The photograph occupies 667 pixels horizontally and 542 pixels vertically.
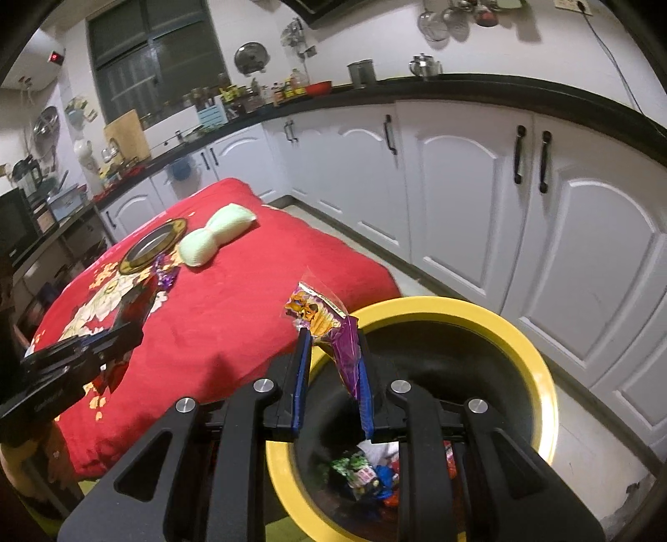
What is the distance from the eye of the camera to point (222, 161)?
4.798ft

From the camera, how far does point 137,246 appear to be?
480 mm

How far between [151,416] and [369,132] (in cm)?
88.0

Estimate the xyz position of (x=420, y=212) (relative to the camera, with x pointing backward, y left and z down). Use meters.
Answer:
(-0.754, -0.277, -0.193)

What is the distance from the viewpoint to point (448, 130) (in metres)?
0.494

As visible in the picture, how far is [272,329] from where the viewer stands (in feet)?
0.777

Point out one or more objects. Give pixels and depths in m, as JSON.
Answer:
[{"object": "yellow bin", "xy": [537, 375], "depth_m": 0.171}, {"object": "purple wrapper", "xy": [329, 329], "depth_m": 0.129}]

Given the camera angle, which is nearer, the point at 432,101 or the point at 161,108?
the point at 432,101

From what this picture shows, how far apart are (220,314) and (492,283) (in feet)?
2.243

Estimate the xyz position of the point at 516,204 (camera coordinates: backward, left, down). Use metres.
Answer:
(-0.442, -0.407, -0.152)

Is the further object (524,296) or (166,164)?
(166,164)

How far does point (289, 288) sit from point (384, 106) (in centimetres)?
63.6

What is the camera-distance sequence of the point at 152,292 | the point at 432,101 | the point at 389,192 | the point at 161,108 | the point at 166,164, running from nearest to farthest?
the point at 152,292 < the point at 432,101 < the point at 389,192 < the point at 166,164 < the point at 161,108

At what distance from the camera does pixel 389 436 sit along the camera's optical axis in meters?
0.066

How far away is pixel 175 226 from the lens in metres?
0.489

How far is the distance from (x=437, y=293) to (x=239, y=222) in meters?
0.802

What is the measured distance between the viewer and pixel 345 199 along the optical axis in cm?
114.0

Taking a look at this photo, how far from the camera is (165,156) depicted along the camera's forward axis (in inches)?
52.25
